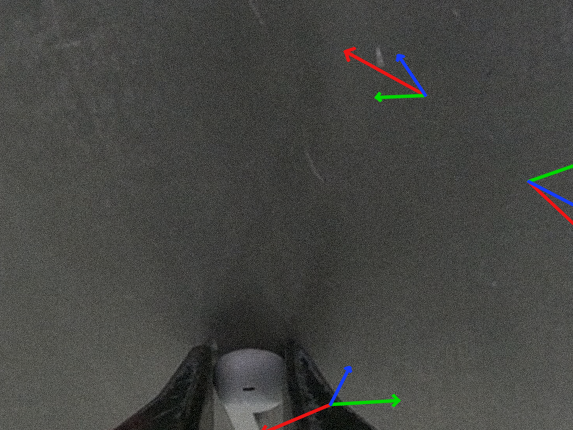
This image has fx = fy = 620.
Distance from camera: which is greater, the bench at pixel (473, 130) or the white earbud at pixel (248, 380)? The white earbud
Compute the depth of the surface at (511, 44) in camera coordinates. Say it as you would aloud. Four inches
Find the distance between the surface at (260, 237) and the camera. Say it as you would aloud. Five inches
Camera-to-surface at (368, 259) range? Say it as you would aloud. Five inches
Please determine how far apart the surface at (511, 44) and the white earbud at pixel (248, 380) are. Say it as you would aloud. Four inches
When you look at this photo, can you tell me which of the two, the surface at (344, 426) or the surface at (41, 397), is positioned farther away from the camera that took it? The surface at (41, 397)
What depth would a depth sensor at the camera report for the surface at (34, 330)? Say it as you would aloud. Six inches
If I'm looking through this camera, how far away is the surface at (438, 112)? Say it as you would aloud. Five inches
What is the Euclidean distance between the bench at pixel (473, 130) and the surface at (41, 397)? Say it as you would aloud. Five inches
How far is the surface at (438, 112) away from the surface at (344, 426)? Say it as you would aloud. Two inches
